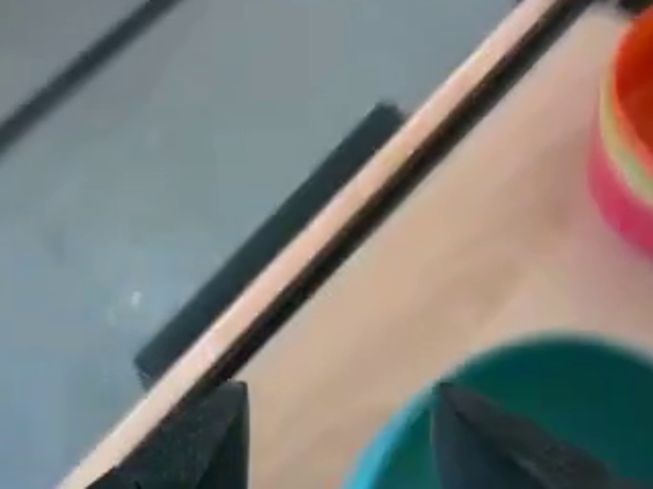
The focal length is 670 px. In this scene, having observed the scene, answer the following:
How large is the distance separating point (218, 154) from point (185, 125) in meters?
0.111

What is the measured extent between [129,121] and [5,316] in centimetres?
50.1

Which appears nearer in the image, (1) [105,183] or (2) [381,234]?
(2) [381,234]

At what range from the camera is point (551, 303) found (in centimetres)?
31.6

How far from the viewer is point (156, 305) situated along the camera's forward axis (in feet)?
4.170

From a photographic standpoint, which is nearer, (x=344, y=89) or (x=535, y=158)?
(x=535, y=158)

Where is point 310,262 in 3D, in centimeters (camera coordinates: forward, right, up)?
(33.7, -0.9, -1.0)

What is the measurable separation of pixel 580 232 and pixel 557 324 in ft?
0.161

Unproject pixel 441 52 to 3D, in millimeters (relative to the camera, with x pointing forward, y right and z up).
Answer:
(1482, 244, 412)

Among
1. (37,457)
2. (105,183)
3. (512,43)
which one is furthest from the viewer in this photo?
(105,183)

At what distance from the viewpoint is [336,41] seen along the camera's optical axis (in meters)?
1.521

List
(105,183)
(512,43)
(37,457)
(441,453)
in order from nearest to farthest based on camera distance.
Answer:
(441,453) → (512,43) → (37,457) → (105,183)

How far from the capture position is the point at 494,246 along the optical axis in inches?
13.00

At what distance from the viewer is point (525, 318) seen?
314mm

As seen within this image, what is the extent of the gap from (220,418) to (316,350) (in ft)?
0.741

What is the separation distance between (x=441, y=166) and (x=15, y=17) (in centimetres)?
161.9

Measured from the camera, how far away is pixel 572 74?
37.0 cm

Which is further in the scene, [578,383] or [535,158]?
[535,158]

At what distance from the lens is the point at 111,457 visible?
0.304 meters

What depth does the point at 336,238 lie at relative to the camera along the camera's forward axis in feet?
1.125

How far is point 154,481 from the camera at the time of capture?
0.068 m

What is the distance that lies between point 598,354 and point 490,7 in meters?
1.467

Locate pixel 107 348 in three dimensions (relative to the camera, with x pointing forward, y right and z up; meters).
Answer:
(1.241, -0.423, -0.201)
